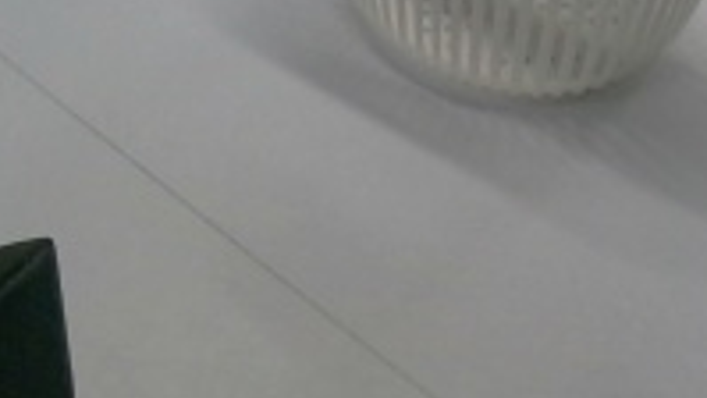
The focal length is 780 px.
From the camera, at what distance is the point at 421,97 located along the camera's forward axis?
26.0 cm

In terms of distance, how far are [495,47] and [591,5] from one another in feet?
0.100

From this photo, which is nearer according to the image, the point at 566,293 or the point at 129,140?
the point at 566,293

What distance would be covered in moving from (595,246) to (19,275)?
0.584ft

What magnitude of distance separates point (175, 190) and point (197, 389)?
0.224ft

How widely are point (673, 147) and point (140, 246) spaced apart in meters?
0.169

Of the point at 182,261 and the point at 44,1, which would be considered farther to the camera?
the point at 44,1

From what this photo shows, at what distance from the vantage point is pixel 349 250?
232mm

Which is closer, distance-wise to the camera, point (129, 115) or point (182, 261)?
point (182, 261)

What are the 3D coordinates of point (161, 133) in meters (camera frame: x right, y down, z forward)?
(-0.065, -0.022, 0.264)

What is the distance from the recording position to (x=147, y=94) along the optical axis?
0.274m

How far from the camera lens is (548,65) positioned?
0.234 metres

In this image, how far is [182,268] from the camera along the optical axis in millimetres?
235

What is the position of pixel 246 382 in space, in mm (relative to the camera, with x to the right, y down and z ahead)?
(-29, 51, 213)

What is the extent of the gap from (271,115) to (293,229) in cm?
4.6

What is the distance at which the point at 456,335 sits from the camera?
214 mm

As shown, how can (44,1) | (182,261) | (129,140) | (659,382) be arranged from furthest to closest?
(44,1)
(129,140)
(182,261)
(659,382)

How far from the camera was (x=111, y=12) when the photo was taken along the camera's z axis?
0.979 feet

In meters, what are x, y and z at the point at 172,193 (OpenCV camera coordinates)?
(-0.058, -0.002, 0.250)

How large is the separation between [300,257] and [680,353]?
110 millimetres

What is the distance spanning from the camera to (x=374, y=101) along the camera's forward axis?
26.2 cm

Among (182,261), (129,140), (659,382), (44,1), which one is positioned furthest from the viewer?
(44,1)

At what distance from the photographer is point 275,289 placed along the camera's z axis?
22.7 cm
